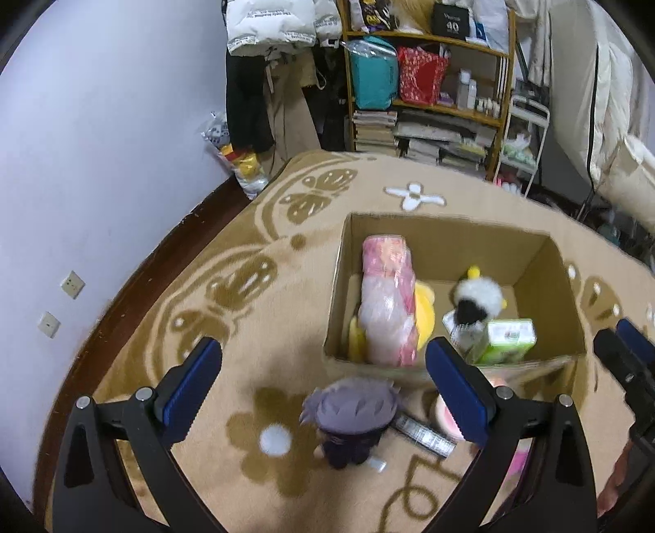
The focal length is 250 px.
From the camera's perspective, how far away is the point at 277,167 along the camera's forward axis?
1131 mm

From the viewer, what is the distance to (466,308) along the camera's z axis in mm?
252

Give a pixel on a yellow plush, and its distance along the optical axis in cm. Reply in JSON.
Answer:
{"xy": [425, 311], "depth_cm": 24.1}

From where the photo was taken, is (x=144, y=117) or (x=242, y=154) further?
(x=242, y=154)

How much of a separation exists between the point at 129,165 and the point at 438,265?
107.4 centimetres

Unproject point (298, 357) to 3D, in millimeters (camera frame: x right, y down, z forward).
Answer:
(-29, 101, 272)

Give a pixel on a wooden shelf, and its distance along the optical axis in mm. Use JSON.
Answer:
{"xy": [434, 108], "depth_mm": 826}

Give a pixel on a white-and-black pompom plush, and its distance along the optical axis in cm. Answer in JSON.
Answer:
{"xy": [476, 297], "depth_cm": 24.1}

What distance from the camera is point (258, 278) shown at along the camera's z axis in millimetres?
345

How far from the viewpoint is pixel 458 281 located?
0.295 metres

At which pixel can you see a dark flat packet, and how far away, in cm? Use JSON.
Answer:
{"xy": [424, 434], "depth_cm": 17.0}

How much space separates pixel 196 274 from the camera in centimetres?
37.9

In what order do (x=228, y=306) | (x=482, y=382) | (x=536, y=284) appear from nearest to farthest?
(x=482, y=382), (x=536, y=284), (x=228, y=306)

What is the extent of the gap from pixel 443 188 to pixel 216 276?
1.447ft

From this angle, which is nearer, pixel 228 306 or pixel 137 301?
pixel 228 306

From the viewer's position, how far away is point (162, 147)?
814 millimetres

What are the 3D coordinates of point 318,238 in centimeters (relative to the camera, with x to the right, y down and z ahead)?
(-0.8, -4.2, 36.9)

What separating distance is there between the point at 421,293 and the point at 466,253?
0.071 m

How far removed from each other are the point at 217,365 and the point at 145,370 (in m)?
0.288

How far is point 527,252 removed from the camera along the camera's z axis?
22.6 cm

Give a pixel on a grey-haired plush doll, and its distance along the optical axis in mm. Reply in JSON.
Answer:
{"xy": [351, 418], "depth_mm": 161}

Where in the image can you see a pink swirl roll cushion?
(446, 415)

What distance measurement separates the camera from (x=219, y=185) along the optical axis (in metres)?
1.197
